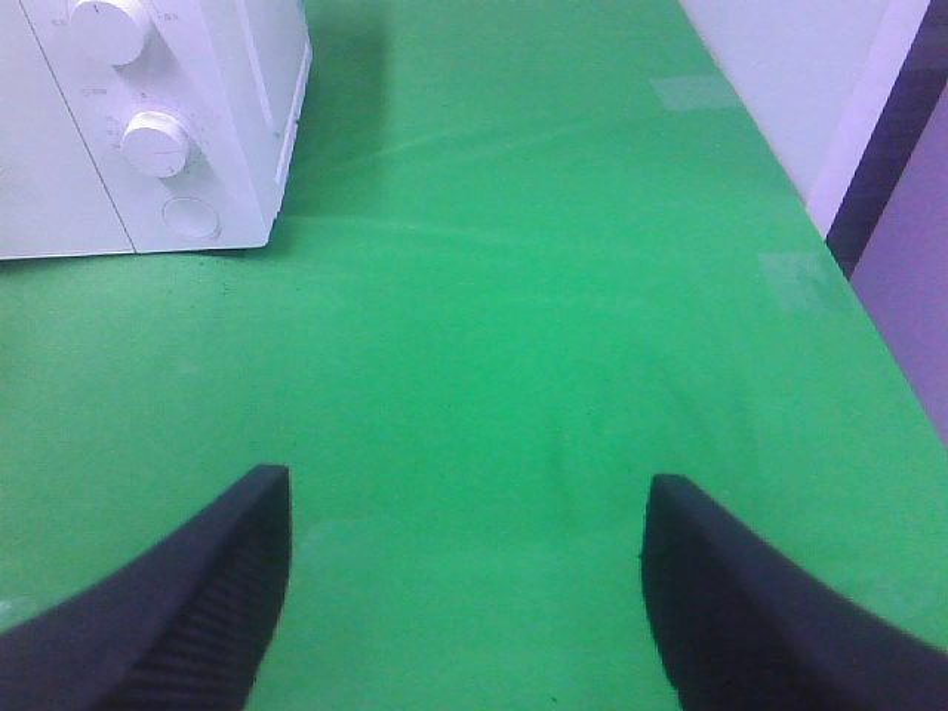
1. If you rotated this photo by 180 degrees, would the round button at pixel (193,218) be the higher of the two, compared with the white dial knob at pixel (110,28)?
yes
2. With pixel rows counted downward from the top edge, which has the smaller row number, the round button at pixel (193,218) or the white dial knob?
the white dial knob
